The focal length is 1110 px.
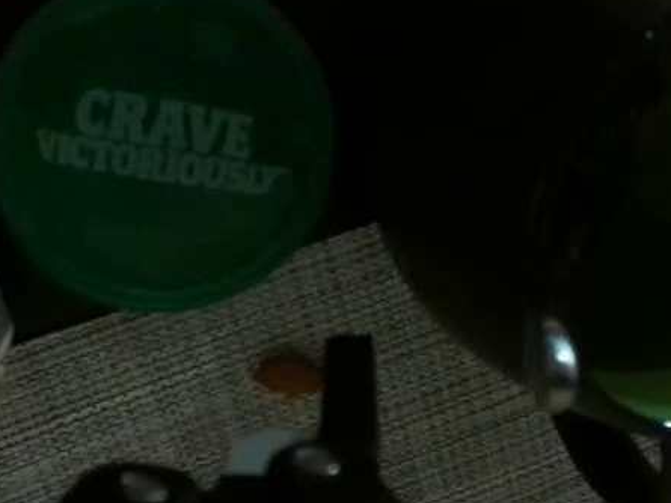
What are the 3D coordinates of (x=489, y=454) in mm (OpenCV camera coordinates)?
(46, 61, 330)

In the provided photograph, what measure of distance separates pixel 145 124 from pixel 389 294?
8.3 cm

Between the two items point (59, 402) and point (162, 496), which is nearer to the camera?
point (162, 496)

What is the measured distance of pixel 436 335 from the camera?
314 mm

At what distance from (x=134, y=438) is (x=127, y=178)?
7.4 centimetres

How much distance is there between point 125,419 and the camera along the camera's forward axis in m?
0.297

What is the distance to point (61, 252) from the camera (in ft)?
0.897

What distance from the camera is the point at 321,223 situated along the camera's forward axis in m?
0.295

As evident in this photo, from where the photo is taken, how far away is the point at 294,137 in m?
0.279

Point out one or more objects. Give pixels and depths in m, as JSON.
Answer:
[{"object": "spoon", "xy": [555, 362], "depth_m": 0.147}, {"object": "green lid", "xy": [157, 140], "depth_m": 0.272}]

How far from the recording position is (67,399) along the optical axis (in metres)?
0.291

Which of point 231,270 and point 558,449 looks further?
point 558,449

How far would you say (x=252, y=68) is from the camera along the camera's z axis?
0.272 meters

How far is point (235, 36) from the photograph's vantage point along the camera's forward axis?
269 millimetres

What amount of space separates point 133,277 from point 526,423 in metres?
0.128

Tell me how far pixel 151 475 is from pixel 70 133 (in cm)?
16.3

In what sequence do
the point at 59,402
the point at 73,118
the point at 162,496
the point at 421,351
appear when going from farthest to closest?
the point at 421,351
the point at 59,402
the point at 73,118
the point at 162,496

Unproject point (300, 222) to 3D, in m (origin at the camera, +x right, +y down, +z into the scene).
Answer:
(-0.009, -0.008, 0.286)
